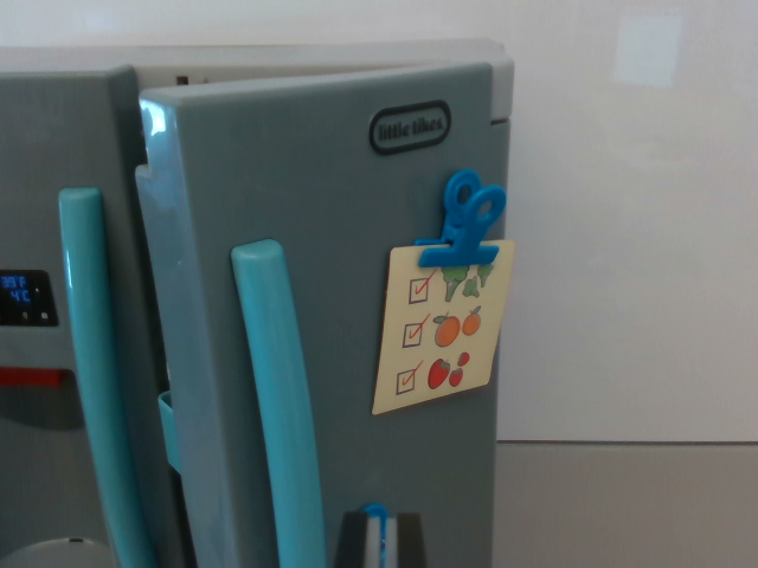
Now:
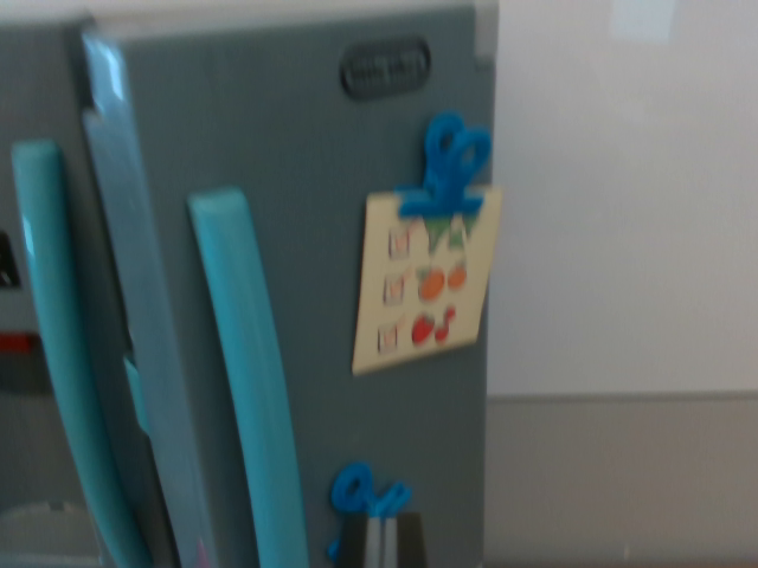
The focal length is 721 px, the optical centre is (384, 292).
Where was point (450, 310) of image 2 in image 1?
[465, 356]
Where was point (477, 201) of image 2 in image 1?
[492, 253]
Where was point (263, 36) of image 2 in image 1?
[301, 102]
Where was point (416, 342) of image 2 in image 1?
[432, 386]
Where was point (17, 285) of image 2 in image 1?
[54, 323]
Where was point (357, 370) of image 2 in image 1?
[376, 413]
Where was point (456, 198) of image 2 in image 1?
[472, 250]
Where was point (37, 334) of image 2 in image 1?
[70, 370]
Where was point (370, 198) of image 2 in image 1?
[393, 251]
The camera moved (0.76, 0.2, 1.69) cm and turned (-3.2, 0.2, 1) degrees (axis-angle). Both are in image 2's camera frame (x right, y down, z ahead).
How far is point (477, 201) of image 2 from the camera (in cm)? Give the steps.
Same point in image 1: (492, 253)
Lens distortion: small
Without the rotation = (492, 253) rotated by (3.2, -0.2, -1) degrees = (489, 211)
Shift in x = 489 - 477 = 12 px
Pixels from centre = 489 - 384 = 105 px
Depth = (focal length * move right - pixels from centre * move ahead) / shift = (721 * 0.76 - 105 * 1.69) / 12 = (547.96 - 177.45) / 12 = 370.51 / 12 = 30.9 cm
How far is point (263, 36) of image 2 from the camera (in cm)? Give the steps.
Same point in image 1: (301, 102)
Lens distortion: small
Without the rotation = (301, 102) rotated by (3.2, -0.2, -1) degrees = (293, 60)
Shift in x = 293 - 263 = 30 px
Pixels from centre = 293 - 384 = -91 px
Depth = (focal length * move right - pixels from centre * move ahead) / shift = (721 * 0.76 - (-91) * 1.69) / 30 = (547.96 - (-153.79)) / 30 = 701.75 / 30 = 23.4 cm
